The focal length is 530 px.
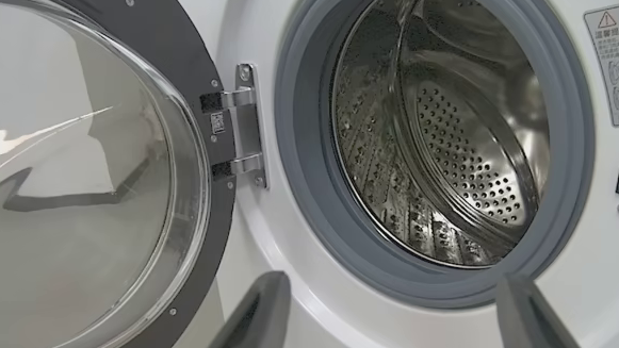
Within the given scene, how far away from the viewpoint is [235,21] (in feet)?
1.908

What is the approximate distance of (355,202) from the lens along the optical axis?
0.634m

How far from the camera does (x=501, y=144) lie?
776 millimetres

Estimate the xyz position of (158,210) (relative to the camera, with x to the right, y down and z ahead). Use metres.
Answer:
(-0.149, 0.038, 0.541)

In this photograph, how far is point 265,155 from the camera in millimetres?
609

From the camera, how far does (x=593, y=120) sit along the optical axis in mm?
361

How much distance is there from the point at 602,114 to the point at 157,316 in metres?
0.432

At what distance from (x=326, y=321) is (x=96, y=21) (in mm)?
368

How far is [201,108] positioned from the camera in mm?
571

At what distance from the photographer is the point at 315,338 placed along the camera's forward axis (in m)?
0.605

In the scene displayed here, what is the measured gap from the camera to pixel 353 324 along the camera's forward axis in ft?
1.892

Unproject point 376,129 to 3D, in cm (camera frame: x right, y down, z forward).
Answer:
(10.6, -7.0, 84.3)

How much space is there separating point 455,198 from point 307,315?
14.01 inches

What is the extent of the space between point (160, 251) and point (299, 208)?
0.503ft

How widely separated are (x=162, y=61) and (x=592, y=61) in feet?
1.227

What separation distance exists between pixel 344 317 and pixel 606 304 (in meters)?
0.292

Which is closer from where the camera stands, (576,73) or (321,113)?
(576,73)

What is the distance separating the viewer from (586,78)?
35.9 cm

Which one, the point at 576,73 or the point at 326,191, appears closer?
the point at 576,73

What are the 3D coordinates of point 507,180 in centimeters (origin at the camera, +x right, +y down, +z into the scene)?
(30.1, 0.8, 77.8)

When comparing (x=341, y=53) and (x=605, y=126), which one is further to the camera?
(x=341, y=53)
